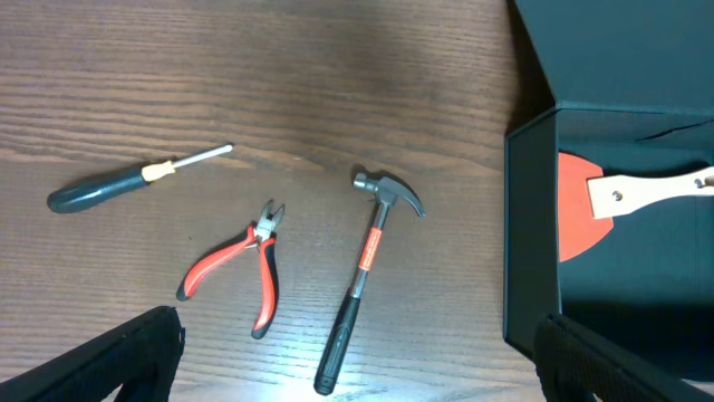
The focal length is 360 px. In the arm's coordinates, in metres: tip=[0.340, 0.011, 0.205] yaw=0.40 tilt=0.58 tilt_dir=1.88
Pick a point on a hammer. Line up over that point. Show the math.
Hammer: at (387, 190)
Where the gripper would land: (343, 271)
Gap right in the image: about 0.037 m
Gap up in the image: about 0.069 m
Image right, in the arm's axes = (cos(yaw), sin(yaw)) = (cos(0.40), sin(0.40)) = (0.921, 0.389)
Image up, in the arm's axes = (-sin(yaw), cos(yaw)) = (-0.389, 0.921)
Move = gap right * image right + gap up * image up = 0.037 * (0.921, 0.389) + 0.069 * (-0.389, 0.921) = (0.007, 0.078) m
Goal = tip + move = (0.340, 0.011) + (0.007, 0.078) = (0.347, 0.089) m
Distance to move = sqrt(0.007^2 + 0.078^2) = 0.078 m
Already lined up (within 0.02 m)? 0.078 >= 0.02, so no
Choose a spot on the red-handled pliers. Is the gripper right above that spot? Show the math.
Red-handled pliers: at (257, 236)
Where the gripper would land: (343, 271)
Gap right in the image: about -0.072 m
Gap up in the image: about 0.029 m
Image right, in the arm's axes = (cos(yaw), sin(yaw)) = (cos(0.40), sin(0.40)) = (0.921, 0.389)
Image up, in the arm's axes = (-sin(yaw), cos(yaw)) = (-0.389, 0.921)
Move = gap right * image right + gap up * image up = -0.072 * (0.921, 0.389) + 0.029 * (-0.389, 0.921) = (-0.078, -0.001) m
Goal = tip + move = (0.340, 0.011) + (-0.078, -0.001) = (0.262, 0.010) m
Distance to move = sqrt((-0.078)^2 + (-0.001)^2) = 0.078 m
Lined up (within 0.02 m)? 0.078 >= 0.02, so no
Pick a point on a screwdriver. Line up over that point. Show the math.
Screwdriver: at (87, 193)
Where the gripper would land: (343, 271)
Gap right in the image: about -0.206 m
Gap up in the image: about 0.062 m
Image right, in the arm's axes = (cos(yaw), sin(yaw)) = (cos(0.40), sin(0.40)) = (0.921, 0.389)
Image up, in the arm's axes = (-sin(yaw), cos(yaw)) = (-0.389, 0.921)
Move = gap right * image right + gap up * image up = -0.206 * (0.921, 0.389) + 0.062 * (-0.389, 0.921) = (-0.214, -0.023) m
Goal = tip + move = (0.340, 0.011) + (-0.214, -0.023) = (0.126, -0.012) m
Distance to move = sqrt((-0.214)^2 + (-0.023)^2) = 0.215 m
Already lined up (within 0.02 m)? 0.215 >= 0.02, so no
